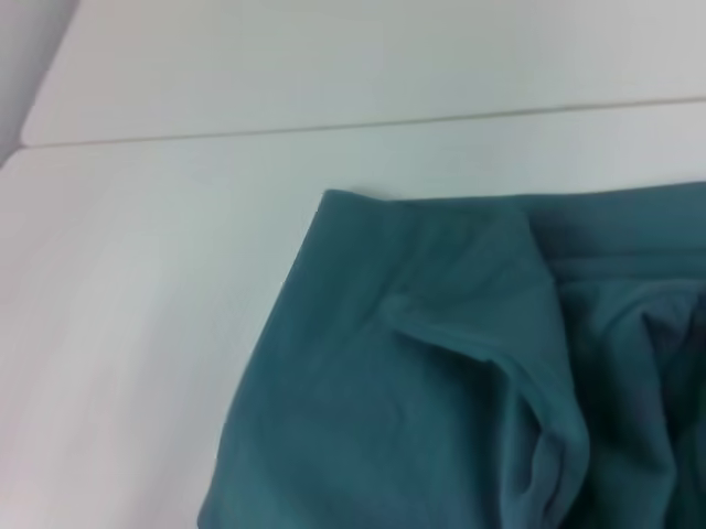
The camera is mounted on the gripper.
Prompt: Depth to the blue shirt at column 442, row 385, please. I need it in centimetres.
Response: 34

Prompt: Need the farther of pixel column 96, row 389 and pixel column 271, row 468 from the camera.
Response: pixel column 96, row 389

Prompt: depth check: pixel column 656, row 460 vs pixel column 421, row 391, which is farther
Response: pixel column 421, row 391

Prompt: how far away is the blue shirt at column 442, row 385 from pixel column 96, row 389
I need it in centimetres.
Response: 28

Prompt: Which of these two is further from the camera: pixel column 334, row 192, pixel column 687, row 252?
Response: pixel column 334, row 192

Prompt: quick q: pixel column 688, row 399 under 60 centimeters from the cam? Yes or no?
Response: Yes

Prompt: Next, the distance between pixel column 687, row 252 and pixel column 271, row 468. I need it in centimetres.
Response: 24

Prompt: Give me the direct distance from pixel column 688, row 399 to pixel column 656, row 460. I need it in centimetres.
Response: 3

